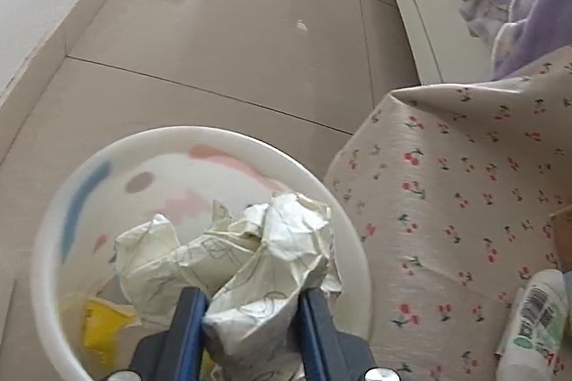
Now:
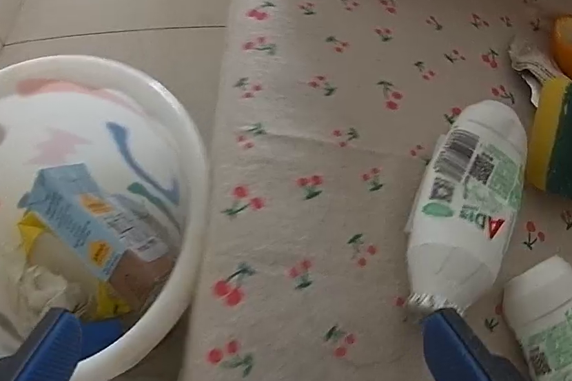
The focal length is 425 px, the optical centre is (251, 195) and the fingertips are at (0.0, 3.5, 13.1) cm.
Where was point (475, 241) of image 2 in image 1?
[543, 366]
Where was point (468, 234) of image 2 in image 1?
[539, 361]
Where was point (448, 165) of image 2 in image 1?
[529, 313]
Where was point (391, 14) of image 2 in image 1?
[492, 181]
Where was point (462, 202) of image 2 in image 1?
[536, 340]
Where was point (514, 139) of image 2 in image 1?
[565, 300]
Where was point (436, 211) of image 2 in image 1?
[522, 343]
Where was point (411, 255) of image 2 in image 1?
[502, 371]
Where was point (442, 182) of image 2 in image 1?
[526, 324]
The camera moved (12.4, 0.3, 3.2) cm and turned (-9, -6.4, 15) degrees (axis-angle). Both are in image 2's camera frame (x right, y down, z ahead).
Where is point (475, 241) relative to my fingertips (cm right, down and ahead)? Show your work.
In image 1: (543, 366)
Lens distortion: too large to triangulate
Estimated depth ~ 15.0 cm
Right of the camera ~ 8.9 cm
Down from the camera ~ 1.8 cm
From the fingertips = (right, down, depth) - fingertips = (8.9, 1.8, 15.0) - (0.0, 3.5, 13.1) = (8.9, -1.7, 1.9) cm
Is that point where the fingertips would close? no
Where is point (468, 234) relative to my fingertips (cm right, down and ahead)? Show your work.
In image 1: (539, 361)
Lens distortion: too large to triangulate
Estimated depth ~ 15.2 cm
Right of the camera ~ 8.6 cm
Down from the camera ~ 1.5 cm
From the fingertips = (right, down, depth) - fingertips = (8.6, 1.5, 15.2) - (0.0, 3.5, 13.1) = (8.6, -2.0, 2.1) cm
Is that point where the fingertips would close? no
